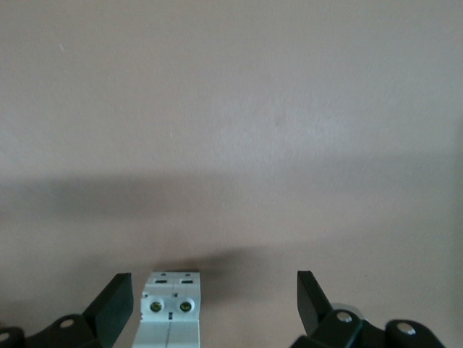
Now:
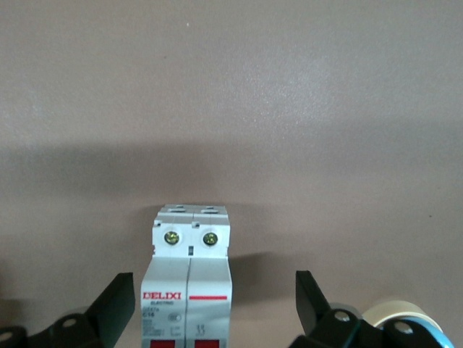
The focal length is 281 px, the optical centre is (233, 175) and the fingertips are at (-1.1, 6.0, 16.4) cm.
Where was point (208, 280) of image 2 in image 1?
[182, 342]
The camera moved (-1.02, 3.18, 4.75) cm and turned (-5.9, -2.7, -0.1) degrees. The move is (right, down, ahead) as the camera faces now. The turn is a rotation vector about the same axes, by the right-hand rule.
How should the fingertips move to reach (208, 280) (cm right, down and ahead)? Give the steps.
In image 1: (182, 342)
Lens distortion: small
Without the rotation = (182, 342) rotated by (5.9, 2.7, 0.1) degrees = (198, 304)
Shift in y = 304 − 280 = 24 px
Pixels from centre = 304 − 175 = 129 px
Depth = (focal length × move down − pixels from centre × move ahead) ÷ shift = (281 × 3.18 − 129 × 4.75) ÷ 24 = (893.58 − 612.75) ÷ 24 = 280.83 ÷ 24 = 11.7 cm
Right of the camera = (x − centre x) × depth ÷ focal length = (208 − 233) × 11.7 ÷ 281 = -1.0 cm
Down from the camera = (y − centre y) × depth ÷ focal length = (280 − 175) × 11.7 ÷ 281 = 4.4 cm
From the fingertips = (right, down, depth) − fingertips = (-1.0, 4.4, 11.7) − (-1.1, 6.0, 16.4) = (0.1, -1.6, -4.7) cm
If I closed now, would that point be between the fingertips? no
